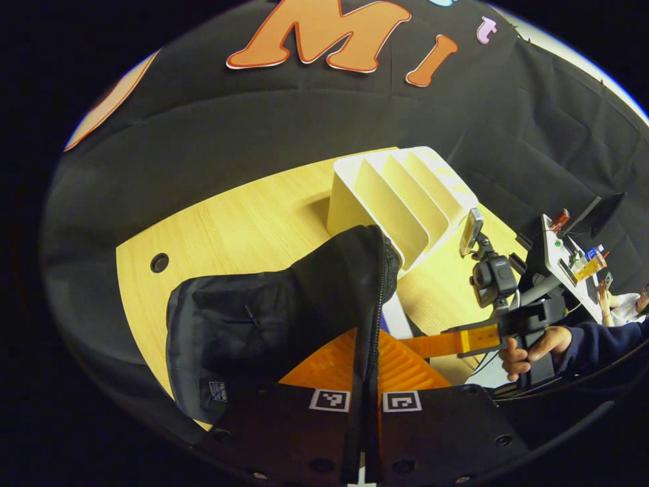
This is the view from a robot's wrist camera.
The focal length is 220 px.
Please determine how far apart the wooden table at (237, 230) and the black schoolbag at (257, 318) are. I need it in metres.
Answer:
0.273 metres or so.
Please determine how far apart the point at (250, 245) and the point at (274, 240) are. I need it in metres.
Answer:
0.058 metres or so.
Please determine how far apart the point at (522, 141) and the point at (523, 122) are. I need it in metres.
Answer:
0.124 metres or so.
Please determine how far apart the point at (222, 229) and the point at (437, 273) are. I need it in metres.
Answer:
0.551 metres or so.
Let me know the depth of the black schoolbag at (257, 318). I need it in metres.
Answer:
It's about 0.322 metres away.
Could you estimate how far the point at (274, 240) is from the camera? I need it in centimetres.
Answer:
Depth: 49.7 centimetres.
